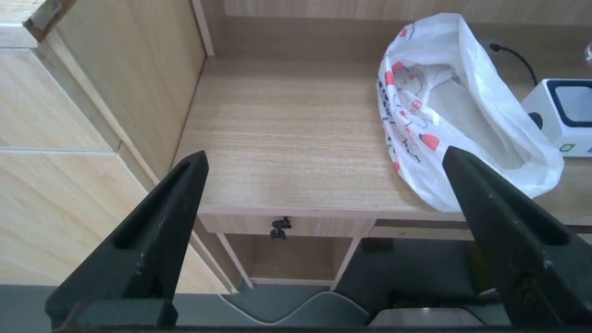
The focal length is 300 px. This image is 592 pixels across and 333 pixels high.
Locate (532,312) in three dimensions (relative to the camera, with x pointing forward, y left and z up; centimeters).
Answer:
(7.9, -6.2, -3.7)

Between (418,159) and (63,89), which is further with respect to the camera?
(418,159)

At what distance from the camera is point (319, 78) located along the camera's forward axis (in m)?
0.551

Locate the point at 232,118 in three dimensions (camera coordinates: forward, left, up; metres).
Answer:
(0.493, 0.099, 0.085)

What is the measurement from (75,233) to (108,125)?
31.6 cm

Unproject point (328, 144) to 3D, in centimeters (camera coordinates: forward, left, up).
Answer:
(46.8, -5.3, 4.1)

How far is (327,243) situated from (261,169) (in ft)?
1.941

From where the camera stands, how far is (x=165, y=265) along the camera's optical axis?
0.089 meters

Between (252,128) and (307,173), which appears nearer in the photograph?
(307,173)

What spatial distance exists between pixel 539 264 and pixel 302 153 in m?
0.389

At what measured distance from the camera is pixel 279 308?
0.958 m

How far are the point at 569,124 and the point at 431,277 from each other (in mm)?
709

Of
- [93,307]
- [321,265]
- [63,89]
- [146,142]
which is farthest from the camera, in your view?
[321,265]

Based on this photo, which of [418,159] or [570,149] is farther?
[570,149]

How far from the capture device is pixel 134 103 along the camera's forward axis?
0.343 m

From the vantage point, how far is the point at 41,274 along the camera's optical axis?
75.9cm

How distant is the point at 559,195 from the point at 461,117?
0.175 m

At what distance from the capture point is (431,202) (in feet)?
1.304

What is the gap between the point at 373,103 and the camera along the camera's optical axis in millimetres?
520

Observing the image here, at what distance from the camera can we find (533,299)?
3.11 inches

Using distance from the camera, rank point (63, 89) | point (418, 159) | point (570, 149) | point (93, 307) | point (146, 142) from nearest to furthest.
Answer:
point (93, 307), point (63, 89), point (146, 142), point (418, 159), point (570, 149)

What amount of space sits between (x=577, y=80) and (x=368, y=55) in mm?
327

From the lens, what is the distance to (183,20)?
1.536ft
